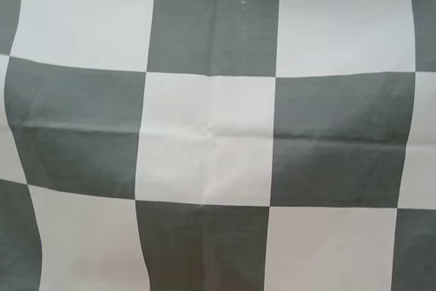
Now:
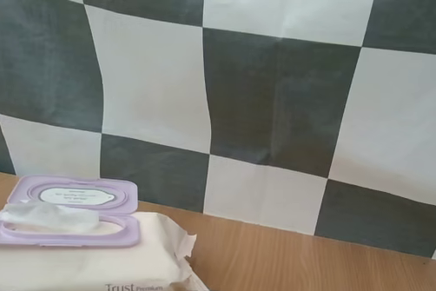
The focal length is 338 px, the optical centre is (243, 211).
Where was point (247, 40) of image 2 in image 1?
[174, 207]
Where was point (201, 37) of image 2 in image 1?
[135, 208]
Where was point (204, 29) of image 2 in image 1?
[137, 201]
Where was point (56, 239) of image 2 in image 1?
out of view
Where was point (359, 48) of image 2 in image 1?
[267, 207]
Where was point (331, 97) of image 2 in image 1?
[252, 246]
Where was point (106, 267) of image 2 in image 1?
out of view
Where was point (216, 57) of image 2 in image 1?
[149, 222]
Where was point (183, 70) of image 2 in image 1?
[120, 233]
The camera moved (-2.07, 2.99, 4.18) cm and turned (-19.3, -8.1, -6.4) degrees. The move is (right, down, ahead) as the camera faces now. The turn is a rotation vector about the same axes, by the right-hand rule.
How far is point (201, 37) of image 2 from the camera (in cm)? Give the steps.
Same point in image 1: (135, 208)
Lens distortion: small
With the camera's turn undone = (135, 208) rotated by (19.3, 8.1, 6.4) degrees = (188, 81)
Disparity in y = 81 - 37 = 44 px
Pixels from centre = 81 - 211 = -130 px
Depth = (focal length · move down - pixels from centre · move ahead) / disparity = (338 · 2.99 - (-130) · 4.18) / 44 = (1010.62 - (-543.4)) / 44 = 1554.02 / 44 = 35.3 cm
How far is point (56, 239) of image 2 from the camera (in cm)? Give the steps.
Same point in image 1: out of view, so can't triangulate
Estimated depth ≈ 24.7 cm
